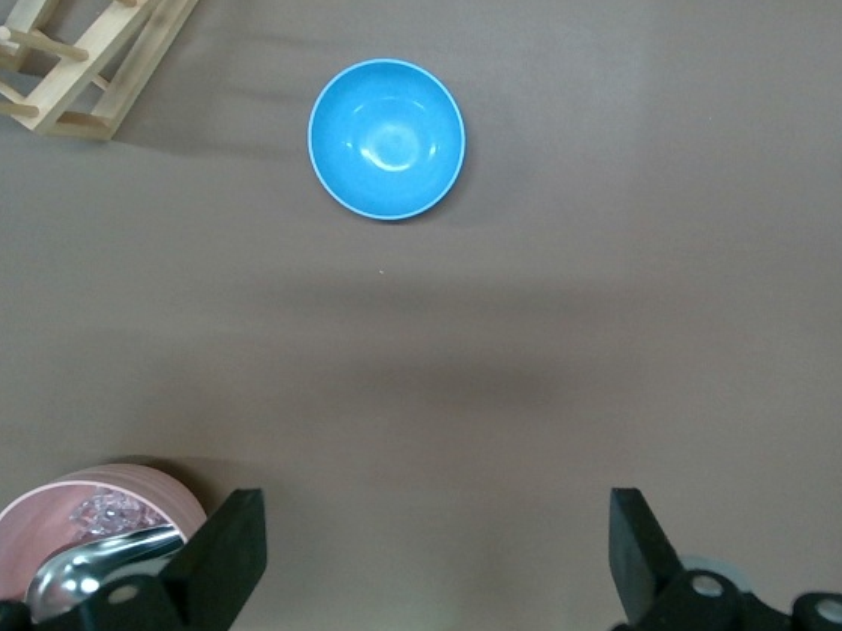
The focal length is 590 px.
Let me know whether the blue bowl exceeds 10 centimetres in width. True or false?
True.

